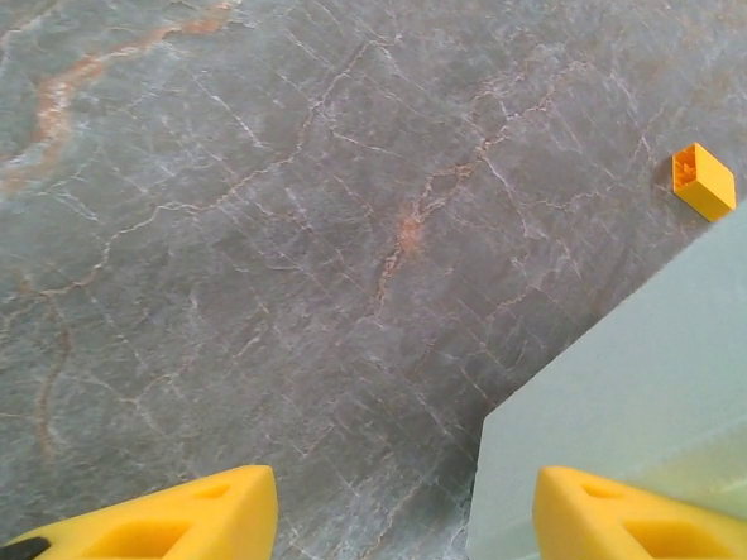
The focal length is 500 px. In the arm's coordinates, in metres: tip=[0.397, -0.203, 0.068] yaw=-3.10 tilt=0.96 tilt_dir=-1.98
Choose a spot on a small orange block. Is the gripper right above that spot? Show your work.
Small orange block: pixel (703, 181)
Going straight down, the gripper lands at: (301, 493)
Error right in the image: about 0.227 m
Error up in the image: about 0.171 m
Image right, in the arm's axes = (cos(yaw), sin(yaw)) = (cos(-3.10), sin(-3.10)) = (-0.999, -0.042)
Image up, in the arm's axes = (-sin(yaw), cos(yaw)) = (0.042, -0.999)
Move = error right * image right + error up * image up = 0.227 * (-0.999, -0.042) + 0.171 * (0.042, -0.999) = (-0.220, -0.180) m
New position = tip + move = (0.397, -0.203) + (-0.220, -0.180) = (0.177, -0.383) m
Distance to move = sqrt((-0.220)^2 + (-0.180)^2) = 0.284 m
Lined up (within 0.02 m)? 0.284 >= 0.02, so no
